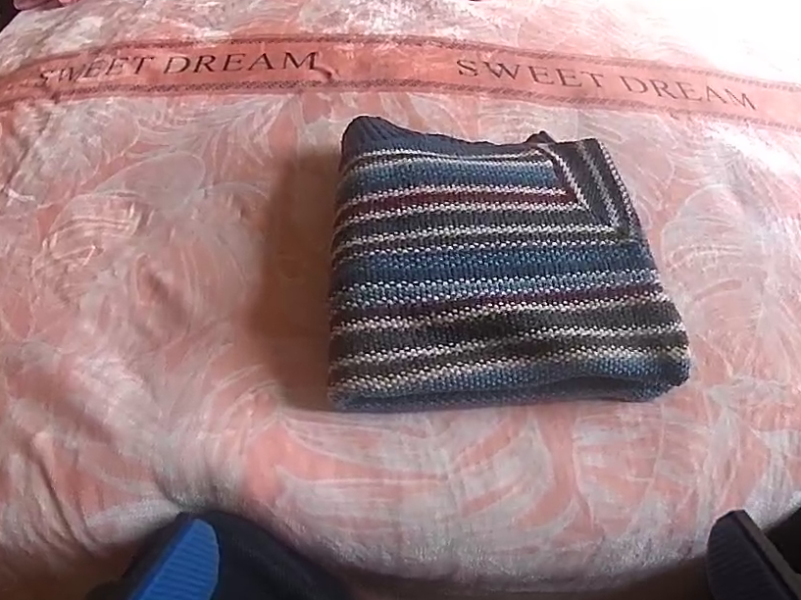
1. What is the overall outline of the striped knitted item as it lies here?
Roughly rectangular
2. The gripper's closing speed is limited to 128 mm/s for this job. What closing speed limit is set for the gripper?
The gripper's closing speed is limited to 128 mm/s.
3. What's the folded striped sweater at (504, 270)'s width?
243 millimeters.
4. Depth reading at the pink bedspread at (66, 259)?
468 millimeters.
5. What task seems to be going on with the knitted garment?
Folding clothes
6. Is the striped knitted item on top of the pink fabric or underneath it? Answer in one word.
On
